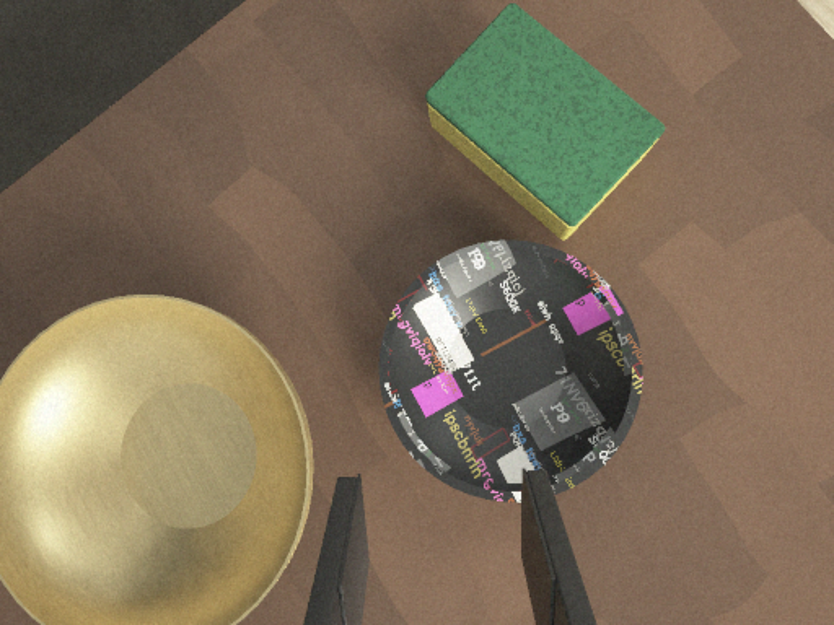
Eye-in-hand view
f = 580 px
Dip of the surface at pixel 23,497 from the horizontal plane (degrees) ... 57
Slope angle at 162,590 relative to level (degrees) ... 41
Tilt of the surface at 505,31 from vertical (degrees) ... 90
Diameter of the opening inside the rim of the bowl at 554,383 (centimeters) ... 11
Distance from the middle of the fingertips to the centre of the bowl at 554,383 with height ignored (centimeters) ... 4
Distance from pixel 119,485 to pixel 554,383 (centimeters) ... 23
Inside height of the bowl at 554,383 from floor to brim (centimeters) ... 2
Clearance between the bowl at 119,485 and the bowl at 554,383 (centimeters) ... 4
